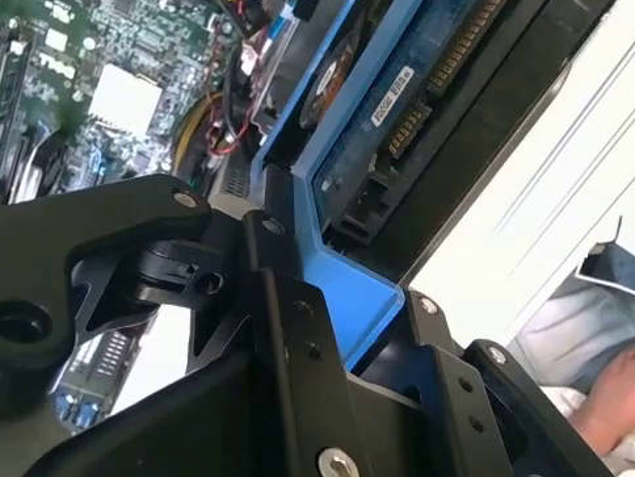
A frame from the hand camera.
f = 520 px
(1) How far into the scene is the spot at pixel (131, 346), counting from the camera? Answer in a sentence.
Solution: Relative to the camera, the spot at pixel (131, 346) sits at a depth of 45.4 cm.
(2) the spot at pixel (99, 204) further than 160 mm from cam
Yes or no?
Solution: no
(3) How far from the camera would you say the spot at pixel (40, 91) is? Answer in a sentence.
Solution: The camera sees the spot at pixel (40, 91) at a depth of 39.2 cm.
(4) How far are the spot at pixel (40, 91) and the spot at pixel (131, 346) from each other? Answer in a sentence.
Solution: The real-world distance between the spot at pixel (40, 91) and the spot at pixel (131, 346) is approximately 22.4 cm.
